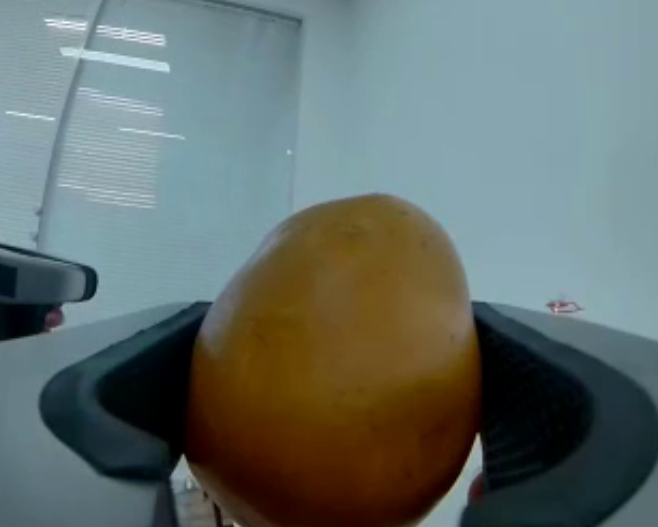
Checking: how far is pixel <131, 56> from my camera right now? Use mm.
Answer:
1264 mm.
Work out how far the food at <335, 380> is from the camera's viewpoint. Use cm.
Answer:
7.8 cm.
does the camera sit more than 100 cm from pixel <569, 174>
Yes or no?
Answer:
No.
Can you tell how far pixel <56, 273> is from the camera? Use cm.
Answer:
19.1 cm.
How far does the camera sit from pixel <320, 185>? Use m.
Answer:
1.626 m.
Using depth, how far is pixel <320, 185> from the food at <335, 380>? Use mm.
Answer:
1605 mm.
